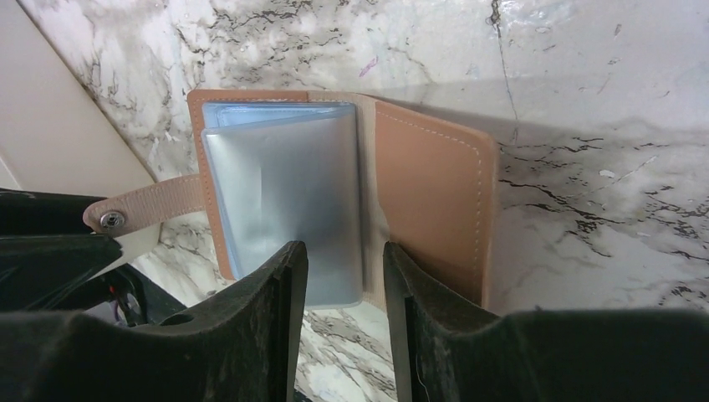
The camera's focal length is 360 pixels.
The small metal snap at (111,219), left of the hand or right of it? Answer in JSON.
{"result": "left"}
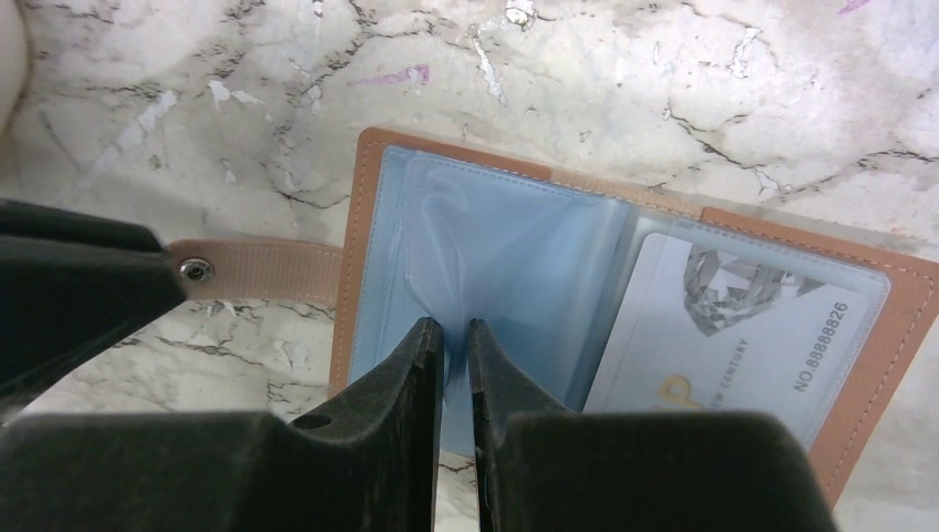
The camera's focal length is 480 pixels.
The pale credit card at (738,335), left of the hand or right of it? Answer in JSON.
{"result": "right"}
